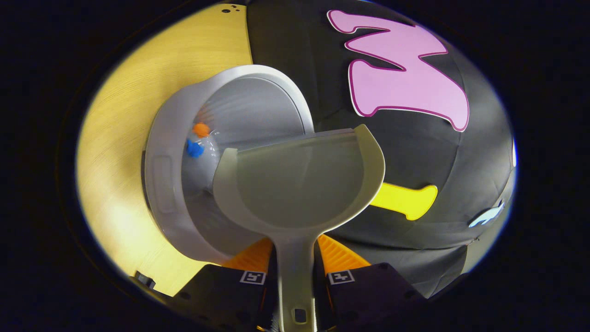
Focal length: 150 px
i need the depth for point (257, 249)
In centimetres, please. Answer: 10.2
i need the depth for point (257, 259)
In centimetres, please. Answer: 8.6
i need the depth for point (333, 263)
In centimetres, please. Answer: 7.8
